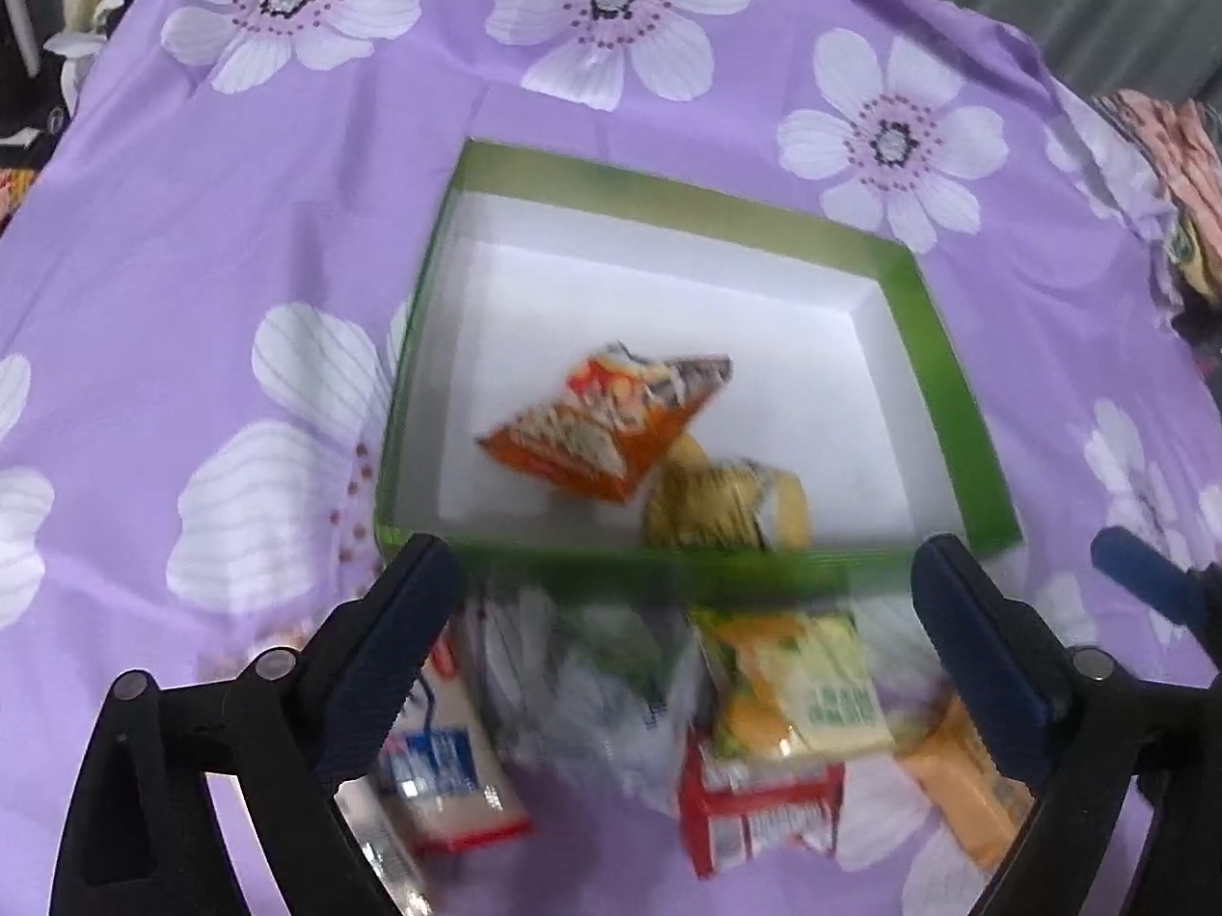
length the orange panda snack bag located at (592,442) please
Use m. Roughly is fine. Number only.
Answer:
0.08
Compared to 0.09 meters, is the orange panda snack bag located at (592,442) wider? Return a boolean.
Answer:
false
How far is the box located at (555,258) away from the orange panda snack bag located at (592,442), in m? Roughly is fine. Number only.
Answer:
0.15
